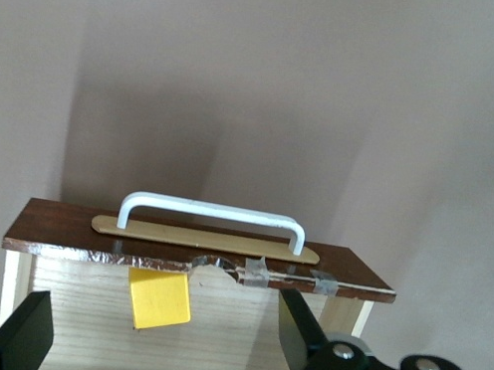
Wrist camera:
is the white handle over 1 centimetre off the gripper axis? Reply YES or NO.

YES

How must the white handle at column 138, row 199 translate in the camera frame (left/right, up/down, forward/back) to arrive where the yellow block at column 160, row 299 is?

2 centimetres to the right / 9 centimetres down / 1 centimetre forward

